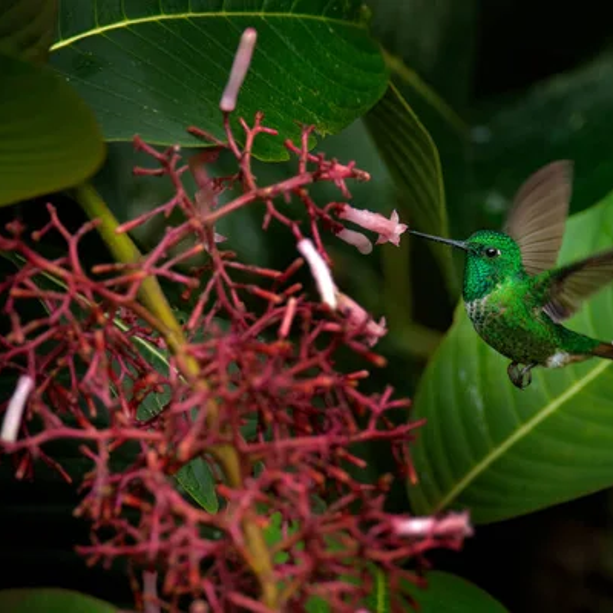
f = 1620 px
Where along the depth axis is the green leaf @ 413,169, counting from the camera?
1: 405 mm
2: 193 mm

1: 405 mm

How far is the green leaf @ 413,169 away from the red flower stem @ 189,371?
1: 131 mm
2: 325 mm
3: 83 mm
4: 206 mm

1: 131 mm

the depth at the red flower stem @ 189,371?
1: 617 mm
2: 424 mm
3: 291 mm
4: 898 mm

3: 291 mm

